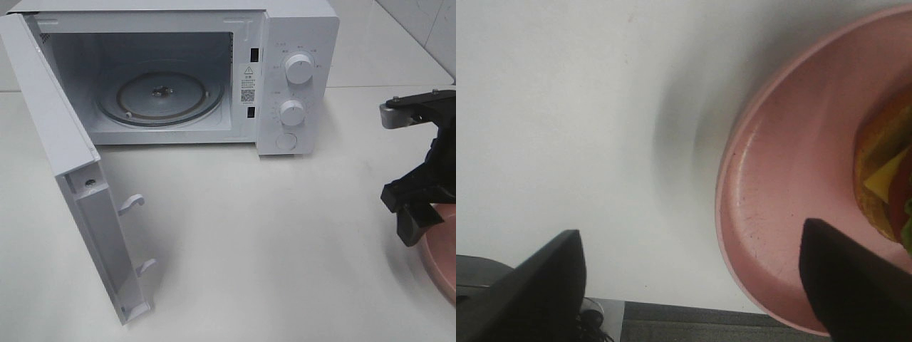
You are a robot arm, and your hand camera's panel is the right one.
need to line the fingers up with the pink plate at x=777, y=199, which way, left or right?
right
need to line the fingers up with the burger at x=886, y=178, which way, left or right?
right
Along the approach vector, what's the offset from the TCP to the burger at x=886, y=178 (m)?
0.078 metres
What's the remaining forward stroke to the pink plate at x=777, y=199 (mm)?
100 millimetres
